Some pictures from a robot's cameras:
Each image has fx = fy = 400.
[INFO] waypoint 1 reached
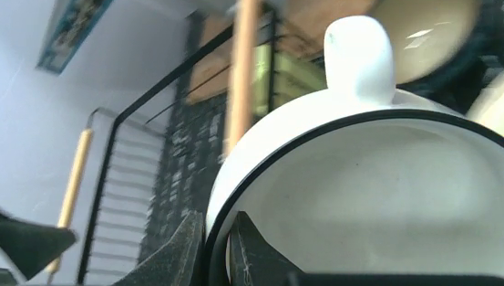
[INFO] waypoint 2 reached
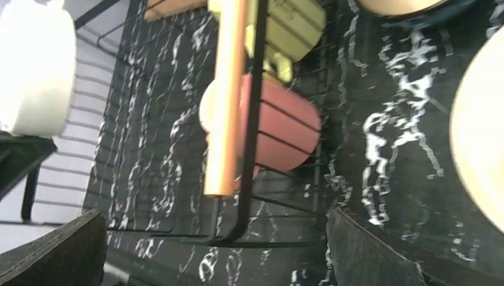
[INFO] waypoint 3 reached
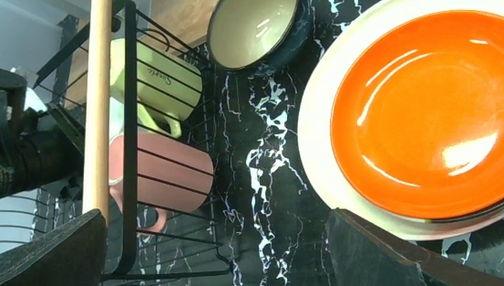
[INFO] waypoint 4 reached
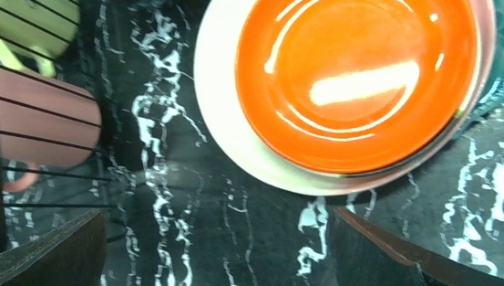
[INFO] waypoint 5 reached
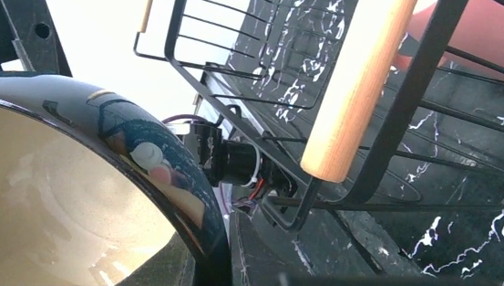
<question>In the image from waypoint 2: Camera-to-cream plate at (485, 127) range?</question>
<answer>30.7 centimeters</answer>
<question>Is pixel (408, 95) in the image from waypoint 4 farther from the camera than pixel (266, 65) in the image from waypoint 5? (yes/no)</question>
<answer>No</answer>
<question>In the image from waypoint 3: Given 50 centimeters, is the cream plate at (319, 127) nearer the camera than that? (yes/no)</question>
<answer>Yes</answer>
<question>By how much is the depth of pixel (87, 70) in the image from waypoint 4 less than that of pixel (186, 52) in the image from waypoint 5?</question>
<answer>37.3 centimeters</answer>
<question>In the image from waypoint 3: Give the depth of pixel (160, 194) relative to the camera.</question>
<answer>40.4 centimeters</answer>
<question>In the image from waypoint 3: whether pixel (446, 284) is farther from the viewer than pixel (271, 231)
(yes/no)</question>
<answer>No</answer>
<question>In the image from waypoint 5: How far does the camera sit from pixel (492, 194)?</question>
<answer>29.1 centimeters</answer>
